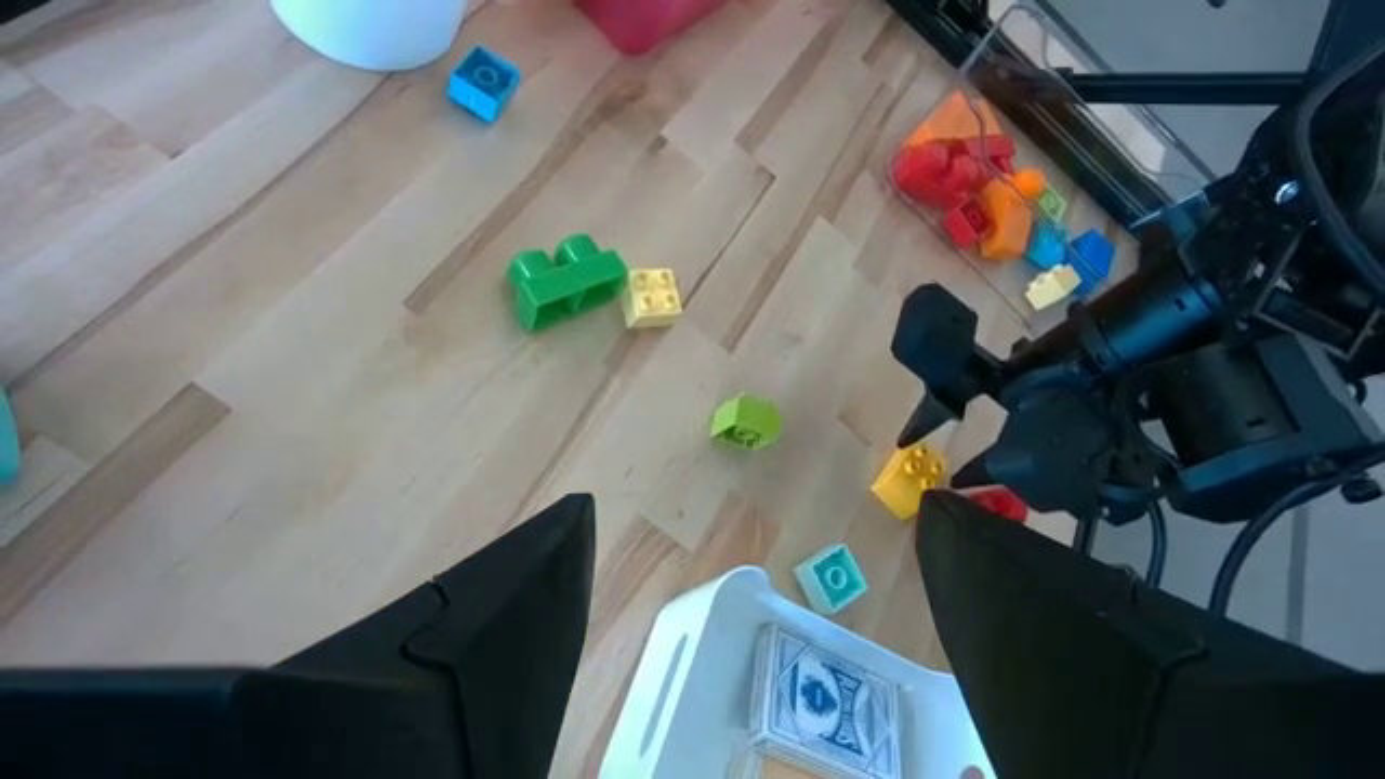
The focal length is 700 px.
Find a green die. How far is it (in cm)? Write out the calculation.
Pixel: (747, 425)
Edge pixels: (713, 423), (780, 423)
Span in pixels = 780 - 713 = 67 px
Real span ≈ 4.1 cm
Distance = focal length · real span / span in pixels = 700 · 4.1 / 67 = 42.8 cm
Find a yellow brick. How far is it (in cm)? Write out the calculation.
Pixel: (652, 304)
Edge pixels: (622, 298), (678, 298)
Span in pixels = 678 - 622 = 56 px
Real span ≈ 3.5 cm
Distance = focal length · real span / span in pixels = 700 · 3.5 / 56 = 43.8 cm
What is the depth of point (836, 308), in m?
0.526
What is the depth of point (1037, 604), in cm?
7.5
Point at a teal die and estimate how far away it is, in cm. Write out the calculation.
Pixel: (829, 574)
Edge pixels: (818, 553), (845, 607)
Span in pixels = √((845 - 818)² + (607 - 553)²) = 60 px
Real span ≈ 3.6 cm
Distance = focal length · real span / span in pixels = 700 · 3.6 / 60 = 42.0 cm
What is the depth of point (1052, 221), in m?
0.633
